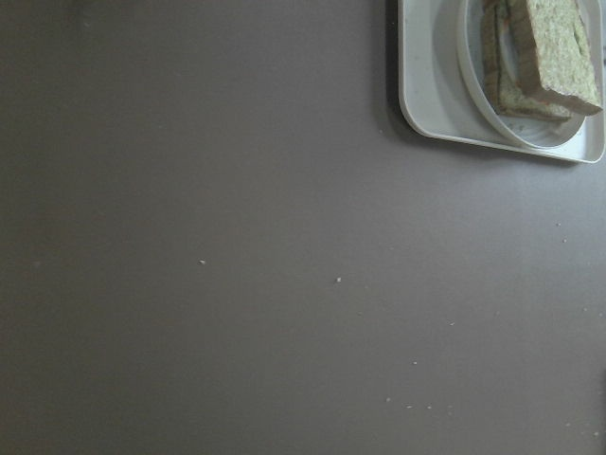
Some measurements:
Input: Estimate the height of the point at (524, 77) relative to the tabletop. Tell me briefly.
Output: The point at (524, 77) is 5.6 cm above the tabletop.
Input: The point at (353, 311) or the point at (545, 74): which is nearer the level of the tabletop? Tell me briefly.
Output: The one that's lower is the point at (353, 311).
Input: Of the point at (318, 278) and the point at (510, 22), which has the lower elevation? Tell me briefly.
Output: The one that's lower is the point at (318, 278).
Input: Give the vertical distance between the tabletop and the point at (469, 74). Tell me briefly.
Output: The point at (469, 74) is 2.0 cm above the tabletop.
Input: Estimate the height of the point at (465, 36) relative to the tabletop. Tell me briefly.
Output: Measured up from the tabletop, the point at (465, 36) is at 1.9 cm.
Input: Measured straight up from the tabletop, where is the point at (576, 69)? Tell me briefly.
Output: The point at (576, 69) is 6.6 cm above the tabletop.
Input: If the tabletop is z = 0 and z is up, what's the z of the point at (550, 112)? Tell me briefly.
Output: Measured up from the tabletop, the point at (550, 112) is at 3.5 cm.
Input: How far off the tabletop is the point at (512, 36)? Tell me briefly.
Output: Relative to the tabletop, the height of the point at (512, 36) is 3.9 cm.
